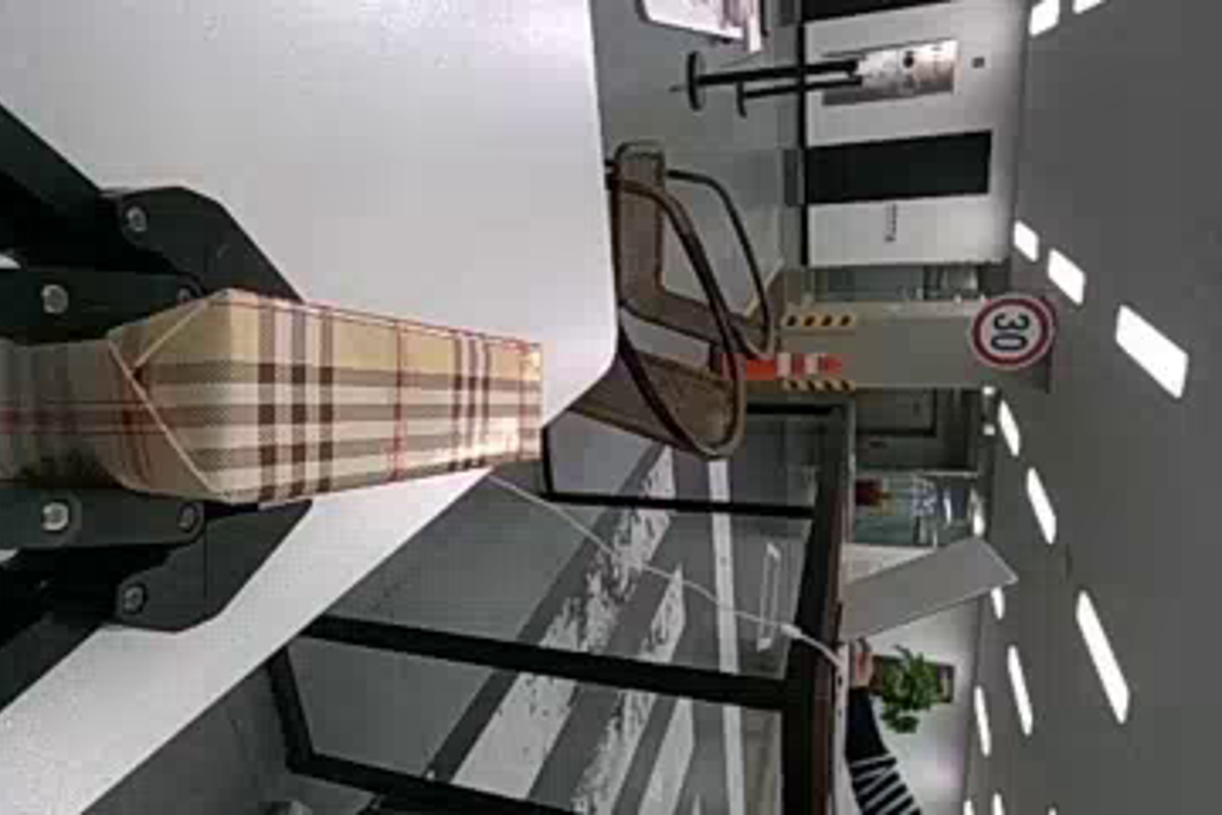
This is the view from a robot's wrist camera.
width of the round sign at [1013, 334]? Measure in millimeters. Somewhere near 455 millimeters.
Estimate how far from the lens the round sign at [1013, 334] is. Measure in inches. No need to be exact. Estimated at 171 inches.
